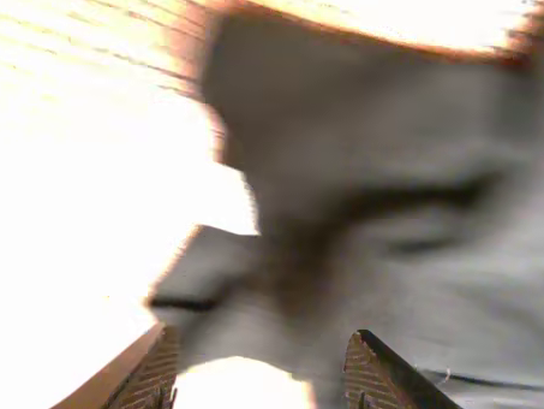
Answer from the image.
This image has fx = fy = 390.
Query: I need the actual distance from the surface at (483, 171) to the surface at (431, 135), not the on-screen one.
a. 2 centimeters
b. 4 centimeters
Result: a
Query: what depth is the surface at (231, 89) at
a. 7 centimeters
b. 12 centimeters
c. 2 centimeters
d. 4 centimeters
Result: b
Query: What distance separates the surface at (423, 160) from the surface at (231, 89)?
a. 4 centimeters
b. 7 centimeters
Result: b
Query: In terms of distance from the camera, does the surface at (126, 377) exceed the surface at (1, 321)?
a. No
b. Yes
Result: a
Query: How far from the camera would you say the surface at (166, 175) is?
a. 25 centimeters
b. 45 centimeters
c. 14 centimeters
d. 8 centimeters
Result: c
